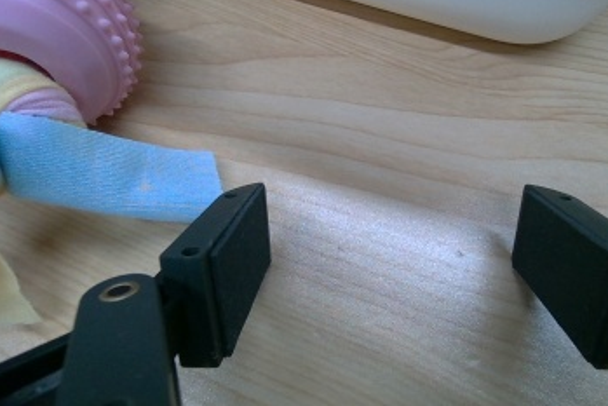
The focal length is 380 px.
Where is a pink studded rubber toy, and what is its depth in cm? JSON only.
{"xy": [65, 27], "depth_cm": 9.3}
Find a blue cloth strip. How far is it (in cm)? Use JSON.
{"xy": [70, 166], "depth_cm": 8.9}
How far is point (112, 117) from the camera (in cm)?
12.7
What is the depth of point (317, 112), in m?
0.128
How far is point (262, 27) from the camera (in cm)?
15.0
